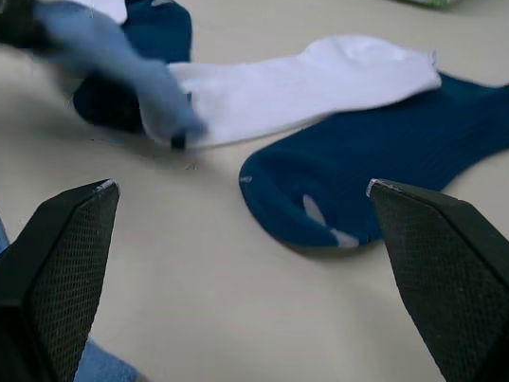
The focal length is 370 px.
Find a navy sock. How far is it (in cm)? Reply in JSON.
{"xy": [156, 27], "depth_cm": 32.9}
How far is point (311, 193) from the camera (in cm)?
18.7
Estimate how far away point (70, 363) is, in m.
0.069
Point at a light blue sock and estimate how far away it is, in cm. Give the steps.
Pixel: (94, 45)
Endpoints: (36, 9), (202, 123)
Size in pixels = √((202 - 36)² + (123 - 9)²) = 201 px
Real size ≈ 10.4 cm
Depth = focal length · real size / size in pixels = 370 · 10.4 / 201 = 19.1 cm
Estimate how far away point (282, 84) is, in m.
0.264
